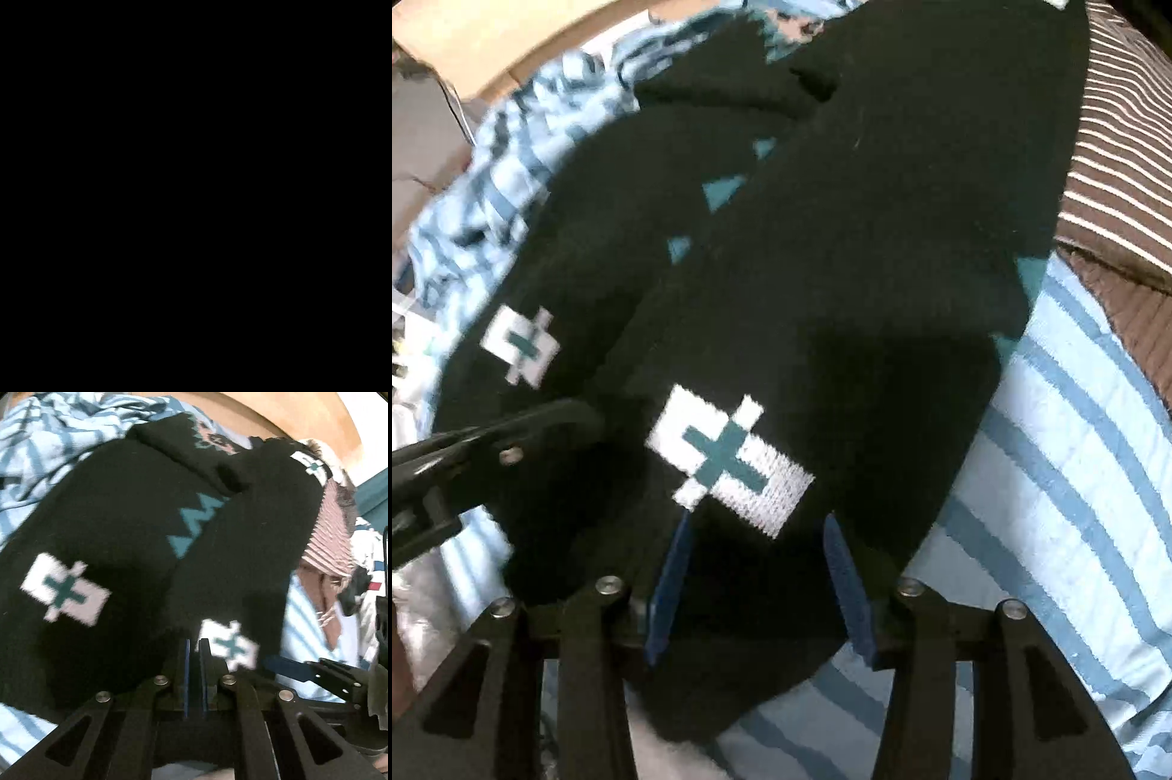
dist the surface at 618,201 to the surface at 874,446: 8 inches
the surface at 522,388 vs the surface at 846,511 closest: The surface at 846,511
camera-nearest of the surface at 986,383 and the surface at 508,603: The surface at 508,603
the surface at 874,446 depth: 6 inches
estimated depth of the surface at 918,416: 6 inches
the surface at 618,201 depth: 7 inches
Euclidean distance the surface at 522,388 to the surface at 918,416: 8 inches
